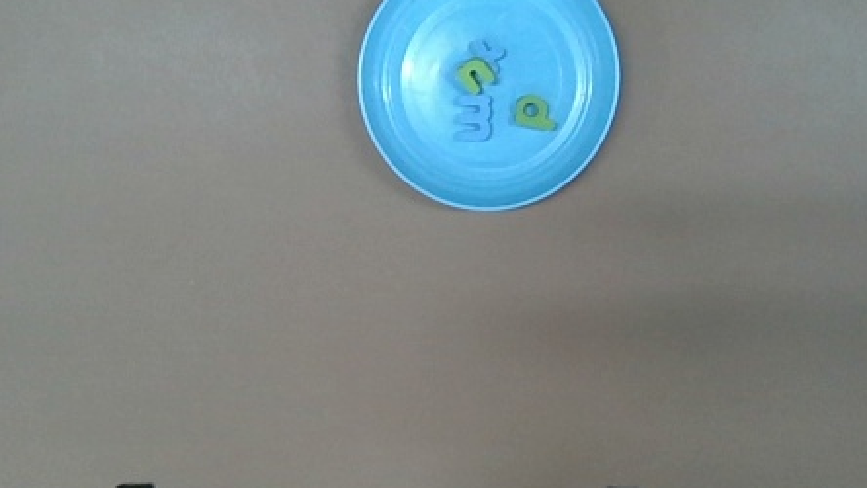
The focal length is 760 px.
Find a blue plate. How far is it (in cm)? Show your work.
Pixel: (489, 51)
Opposite edges: (360, 78), (618, 78)
Size in the image = 618 − 360 = 258 px
True size ≈ 19.7 cm
Depth = focal length × true size / size in the image = 760 × 19.7 / 258 = 58.0 cm
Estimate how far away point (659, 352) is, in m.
0.631
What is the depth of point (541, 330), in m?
0.632
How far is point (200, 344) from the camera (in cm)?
64.6
